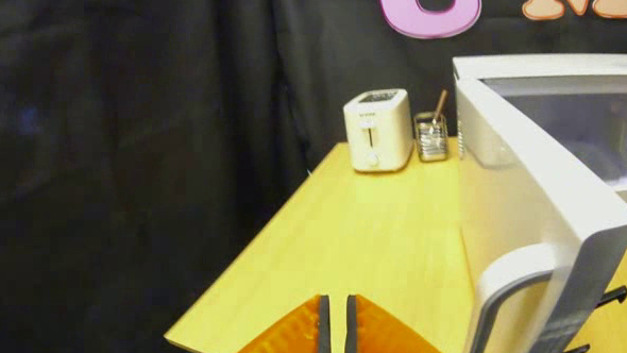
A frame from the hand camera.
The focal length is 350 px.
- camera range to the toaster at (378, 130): 65.0 centimetres
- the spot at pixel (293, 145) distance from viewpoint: 98.1 centimetres
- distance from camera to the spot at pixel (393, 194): 59.8 centimetres
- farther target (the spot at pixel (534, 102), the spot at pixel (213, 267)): the spot at pixel (213, 267)
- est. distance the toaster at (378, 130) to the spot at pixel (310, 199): 20.2 centimetres
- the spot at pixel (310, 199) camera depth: 64.1 centimetres
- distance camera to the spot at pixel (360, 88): 89.0 centimetres
